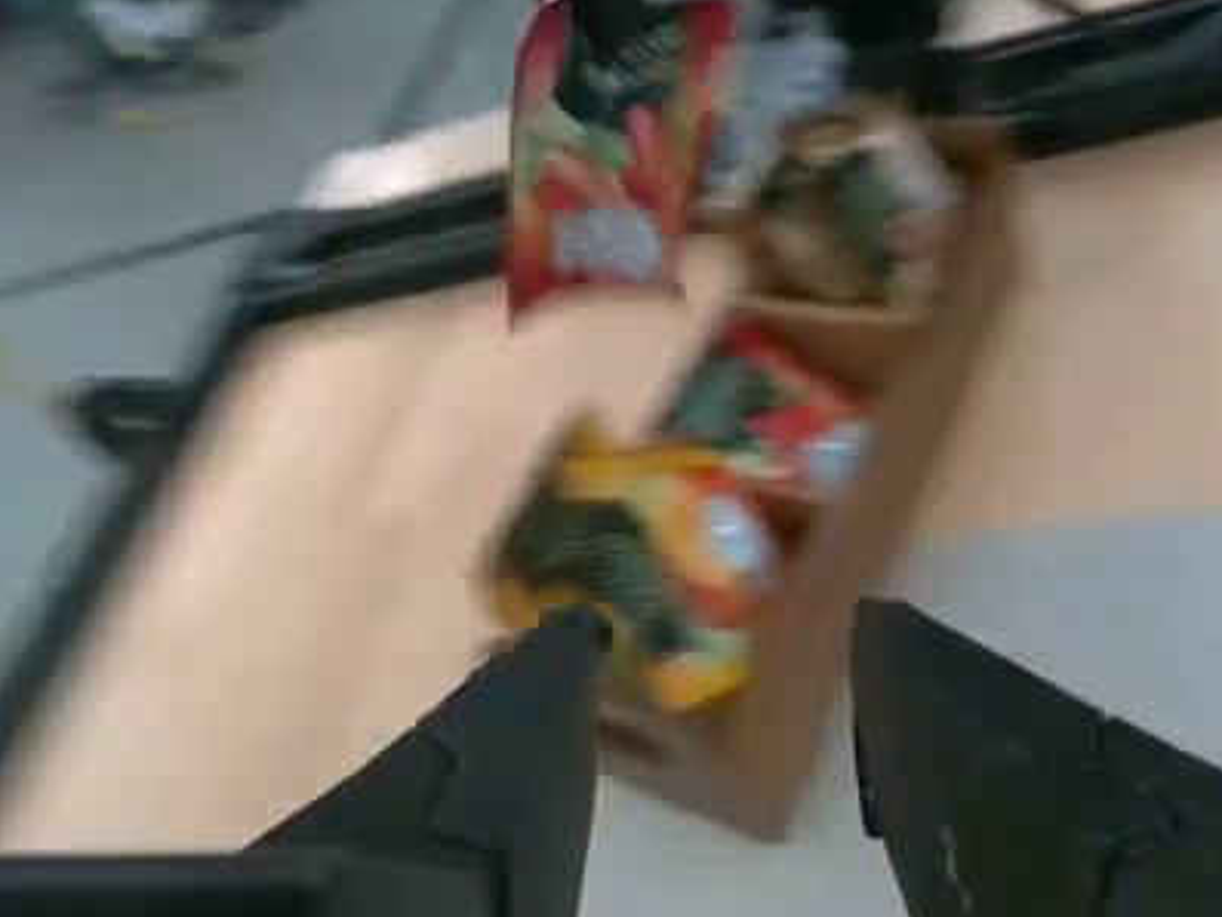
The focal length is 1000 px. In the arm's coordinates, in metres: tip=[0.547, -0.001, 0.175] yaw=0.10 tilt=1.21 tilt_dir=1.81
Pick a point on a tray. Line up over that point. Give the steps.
Tray: pixel (814, 721)
Spot straight below the gripper: below the picture
Gap right in the picture ≈ -0.013 m
Gap up in the picture ≈ 0.089 m
Picture right, in the arm's axes = (cos(yaw), sin(yaw)) = (cos(0.10), sin(0.10)) = (0.995, 0.100)
Picture up, in the arm's axes = (-sin(yaw), cos(yaw)) = (-0.100, 0.995)
Move = gap right * picture right + gap up * picture up = -0.013 * (0.995, 0.100) + 0.089 * (-0.100, 0.995) = (-0.022, 0.087) m
Target = tip + move = (0.547, -0.001) + (-0.022, 0.087) = (0.525, 0.086) m
Distance to move = sqrt((-0.022)^2 + 0.087^2) = 0.090 m
Lined up before moving (within 0.02 m)? 0.090 >= 0.02, so no
